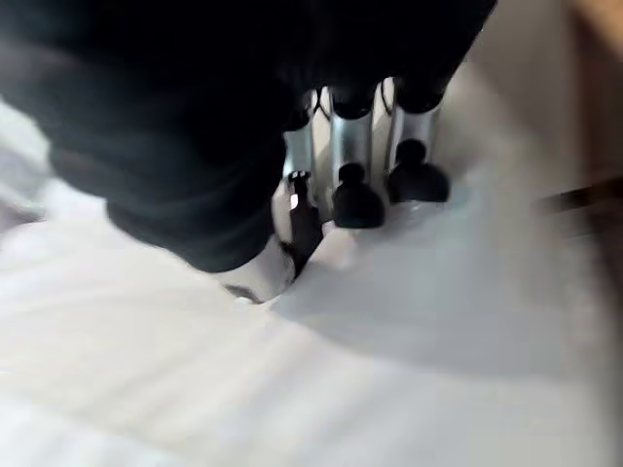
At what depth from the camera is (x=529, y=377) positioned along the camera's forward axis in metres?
0.123

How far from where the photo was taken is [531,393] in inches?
4.76

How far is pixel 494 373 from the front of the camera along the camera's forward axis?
0.126 meters

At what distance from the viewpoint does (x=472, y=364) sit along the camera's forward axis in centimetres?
12.8

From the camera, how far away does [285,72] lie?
6.3cm

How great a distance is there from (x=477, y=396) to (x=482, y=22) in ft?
0.420

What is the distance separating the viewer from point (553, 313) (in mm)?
129

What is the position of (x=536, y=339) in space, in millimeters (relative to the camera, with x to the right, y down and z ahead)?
(99, 38, 127)

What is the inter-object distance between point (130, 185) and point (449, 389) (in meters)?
0.135

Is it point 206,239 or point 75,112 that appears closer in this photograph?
point 75,112

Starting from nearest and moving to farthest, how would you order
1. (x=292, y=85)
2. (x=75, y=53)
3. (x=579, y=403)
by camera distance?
(x=75, y=53) < (x=292, y=85) < (x=579, y=403)

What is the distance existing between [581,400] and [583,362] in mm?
15

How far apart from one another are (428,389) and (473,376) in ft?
0.062

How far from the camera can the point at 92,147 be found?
0.055 metres

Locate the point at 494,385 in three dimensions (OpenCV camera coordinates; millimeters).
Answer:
(79, 55, 124)

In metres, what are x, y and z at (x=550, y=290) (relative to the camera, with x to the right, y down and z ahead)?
(0.109, 0.018, 0.133)

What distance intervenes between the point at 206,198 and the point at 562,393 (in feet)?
0.489

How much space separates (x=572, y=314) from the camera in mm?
128

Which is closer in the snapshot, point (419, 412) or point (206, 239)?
point (206, 239)

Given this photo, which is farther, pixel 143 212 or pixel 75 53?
pixel 143 212

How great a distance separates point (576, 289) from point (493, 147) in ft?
0.287

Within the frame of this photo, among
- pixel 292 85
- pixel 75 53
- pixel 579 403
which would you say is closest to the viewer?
pixel 75 53

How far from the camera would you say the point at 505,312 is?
13.2cm
